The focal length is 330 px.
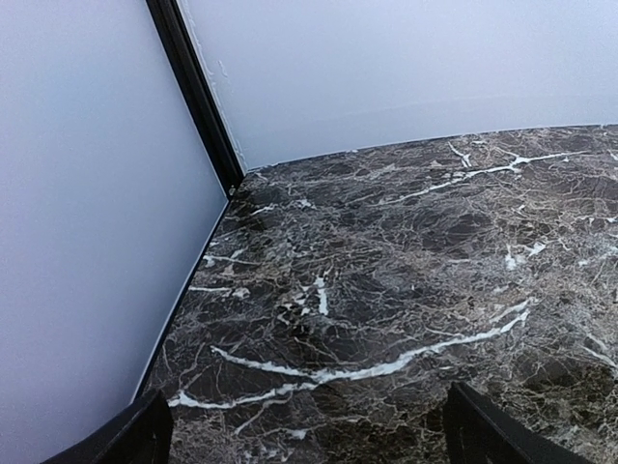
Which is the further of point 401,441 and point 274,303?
point 274,303

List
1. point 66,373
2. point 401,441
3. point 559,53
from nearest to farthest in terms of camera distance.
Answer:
point 401,441, point 66,373, point 559,53

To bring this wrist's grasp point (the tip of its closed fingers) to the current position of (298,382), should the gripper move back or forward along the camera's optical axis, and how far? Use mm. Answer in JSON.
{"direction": "forward", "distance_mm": 103}

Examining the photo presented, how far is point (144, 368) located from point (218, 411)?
0.124 meters

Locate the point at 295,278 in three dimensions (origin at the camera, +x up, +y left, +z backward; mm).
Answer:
(-38, 4, -272)

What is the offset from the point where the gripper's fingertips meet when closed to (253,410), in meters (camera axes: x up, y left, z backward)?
(-0.057, 0.032, -0.094)

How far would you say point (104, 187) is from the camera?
269 millimetres

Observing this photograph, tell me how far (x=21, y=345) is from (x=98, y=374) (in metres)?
0.076

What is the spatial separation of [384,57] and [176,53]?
0.279 meters

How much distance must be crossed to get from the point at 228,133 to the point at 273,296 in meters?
0.311

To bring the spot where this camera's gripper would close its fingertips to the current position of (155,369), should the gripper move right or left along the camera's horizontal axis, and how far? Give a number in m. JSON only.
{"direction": "left", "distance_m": 0.117}

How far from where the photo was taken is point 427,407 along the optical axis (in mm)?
158

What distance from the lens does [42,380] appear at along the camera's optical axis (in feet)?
0.553

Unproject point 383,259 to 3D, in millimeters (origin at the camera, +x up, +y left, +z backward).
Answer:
(-21, -66, -260)

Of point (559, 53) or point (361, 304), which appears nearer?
point (361, 304)

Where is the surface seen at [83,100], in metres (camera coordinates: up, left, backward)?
(0.123, 0.202, -0.245)

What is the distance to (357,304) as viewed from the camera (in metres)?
0.232

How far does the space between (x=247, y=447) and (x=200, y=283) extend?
168 mm

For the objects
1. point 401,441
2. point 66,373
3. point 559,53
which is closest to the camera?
point 401,441

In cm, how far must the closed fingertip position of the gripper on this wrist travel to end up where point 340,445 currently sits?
9.0

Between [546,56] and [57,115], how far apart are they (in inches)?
22.54

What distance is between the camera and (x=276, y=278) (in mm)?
278

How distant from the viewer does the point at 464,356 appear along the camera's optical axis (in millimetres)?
174

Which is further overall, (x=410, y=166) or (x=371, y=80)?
(x=371, y=80)

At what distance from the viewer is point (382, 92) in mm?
409

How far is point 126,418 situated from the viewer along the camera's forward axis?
2.73 inches

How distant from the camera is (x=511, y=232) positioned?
23.9cm
